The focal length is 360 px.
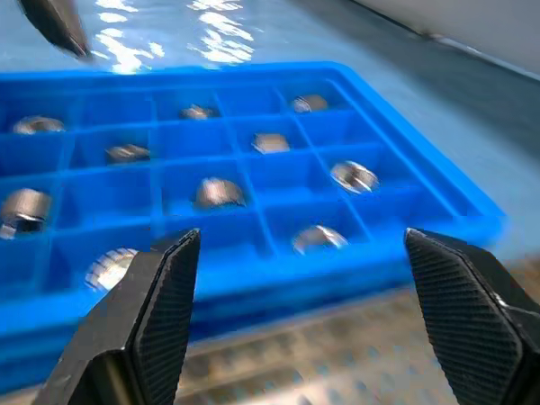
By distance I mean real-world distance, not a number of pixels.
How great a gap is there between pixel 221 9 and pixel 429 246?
0.713 m

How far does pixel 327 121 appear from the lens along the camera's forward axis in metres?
0.304

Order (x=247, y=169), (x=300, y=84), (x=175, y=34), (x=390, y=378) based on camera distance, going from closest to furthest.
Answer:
(x=390, y=378) → (x=247, y=169) → (x=300, y=84) → (x=175, y=34)

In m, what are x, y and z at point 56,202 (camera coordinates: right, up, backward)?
(-0.125, 0.000, -0.203)

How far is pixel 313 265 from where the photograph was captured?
0.524 ft

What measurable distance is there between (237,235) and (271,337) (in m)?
0.064

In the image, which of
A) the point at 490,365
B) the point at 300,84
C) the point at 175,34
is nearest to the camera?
the point at 490,365

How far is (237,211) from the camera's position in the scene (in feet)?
0.682

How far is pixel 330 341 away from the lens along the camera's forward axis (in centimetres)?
19.0

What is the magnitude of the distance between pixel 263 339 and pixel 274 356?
12 mm

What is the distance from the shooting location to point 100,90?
28.8 centimetres

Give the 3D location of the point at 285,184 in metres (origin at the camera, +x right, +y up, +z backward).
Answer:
(0.012, 0.014, -0.268)

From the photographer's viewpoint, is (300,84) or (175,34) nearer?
(300,84)

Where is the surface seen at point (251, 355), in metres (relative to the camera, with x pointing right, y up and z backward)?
(-0.009, -0.074, -0.172)

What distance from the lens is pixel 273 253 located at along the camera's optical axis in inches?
7.46

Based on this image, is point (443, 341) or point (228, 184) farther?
point (228, 184)

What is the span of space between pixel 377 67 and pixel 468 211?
1.186 ft

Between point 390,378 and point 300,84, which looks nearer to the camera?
point 390,378

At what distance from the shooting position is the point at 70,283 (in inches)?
7.54

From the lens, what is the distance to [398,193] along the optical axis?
0.233 m

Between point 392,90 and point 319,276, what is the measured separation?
357mm

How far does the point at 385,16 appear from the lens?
719 millimetres

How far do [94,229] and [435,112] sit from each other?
1.233ft
